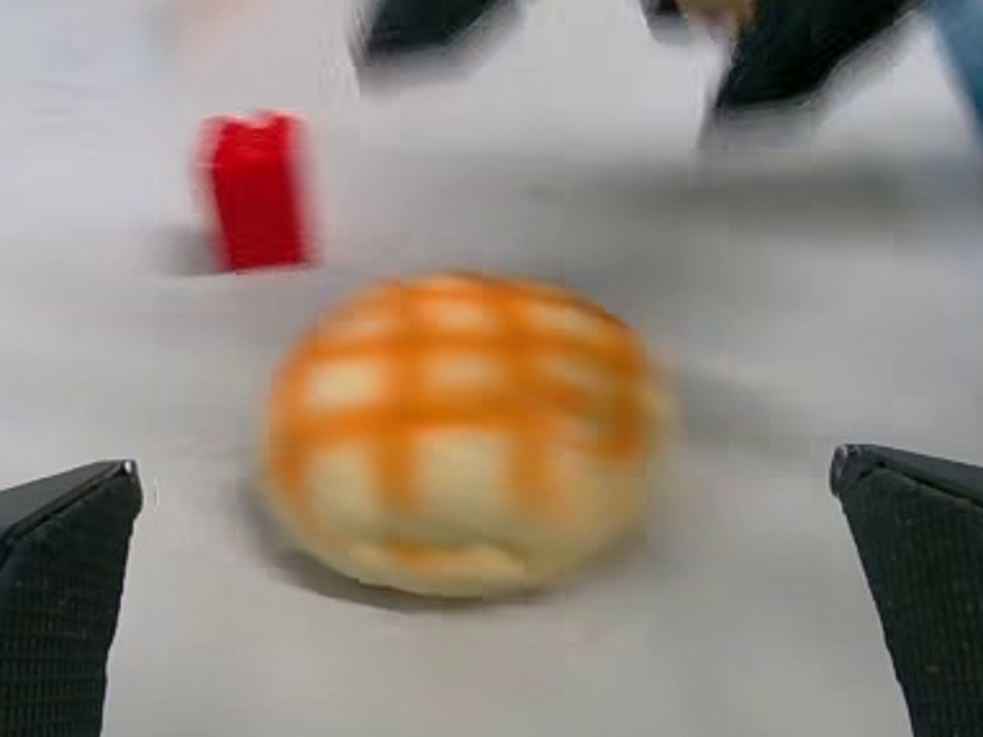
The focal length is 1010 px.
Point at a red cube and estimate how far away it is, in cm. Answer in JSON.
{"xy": [255, 188], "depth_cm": 30.1}
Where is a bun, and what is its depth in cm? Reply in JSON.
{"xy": [460, 432], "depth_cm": 19.8}
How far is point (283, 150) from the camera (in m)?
0.30
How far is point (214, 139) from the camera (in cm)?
30.8
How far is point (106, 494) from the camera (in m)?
0.09
